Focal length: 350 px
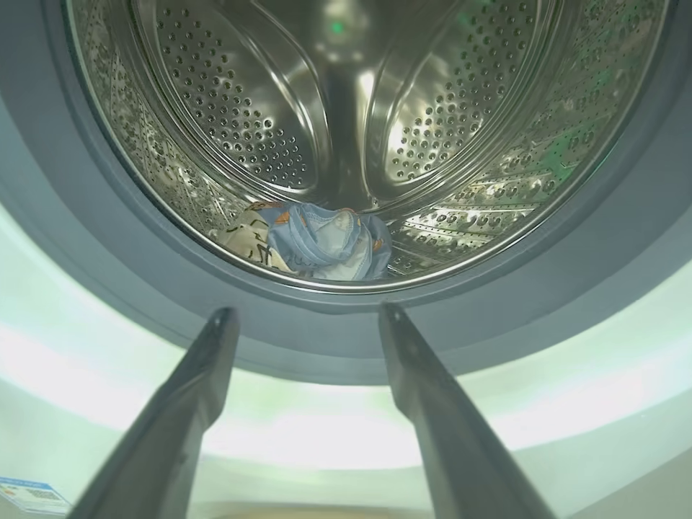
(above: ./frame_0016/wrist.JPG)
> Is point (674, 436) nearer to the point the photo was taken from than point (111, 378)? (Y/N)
N
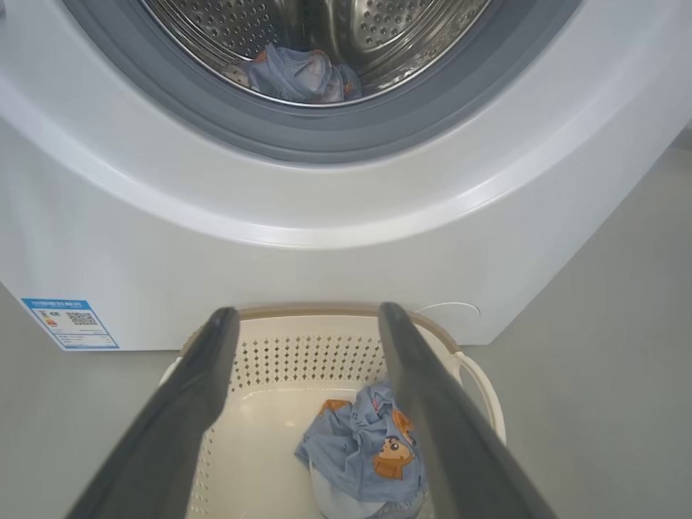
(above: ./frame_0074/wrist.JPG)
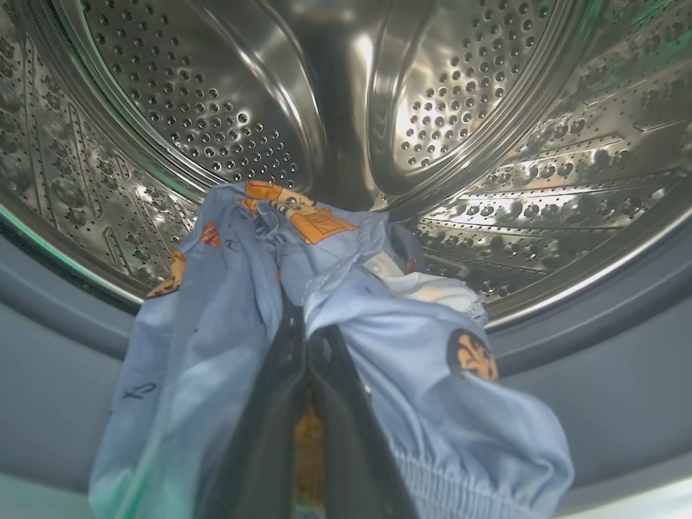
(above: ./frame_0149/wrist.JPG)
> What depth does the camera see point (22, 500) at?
~77 mm
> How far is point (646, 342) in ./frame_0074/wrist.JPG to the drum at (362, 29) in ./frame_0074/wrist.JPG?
~639 mm
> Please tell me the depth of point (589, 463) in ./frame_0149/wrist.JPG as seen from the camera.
~125 mm
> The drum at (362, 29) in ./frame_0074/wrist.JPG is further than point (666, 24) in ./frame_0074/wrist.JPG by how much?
~288 mm
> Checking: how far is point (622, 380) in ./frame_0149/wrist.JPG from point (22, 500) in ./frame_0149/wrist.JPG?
~191 mm
